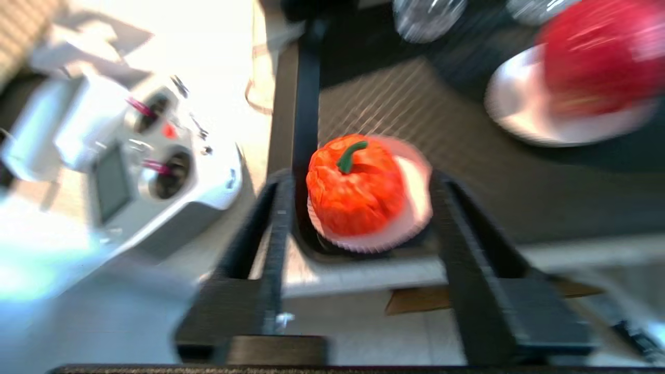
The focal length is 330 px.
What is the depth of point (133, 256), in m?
0.285
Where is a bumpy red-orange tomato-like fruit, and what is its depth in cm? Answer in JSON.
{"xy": [354, 175], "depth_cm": 22.2}
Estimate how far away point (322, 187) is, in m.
0.230
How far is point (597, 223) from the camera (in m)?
0.227
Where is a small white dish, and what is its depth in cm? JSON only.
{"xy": [516, 108], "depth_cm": 26.8}
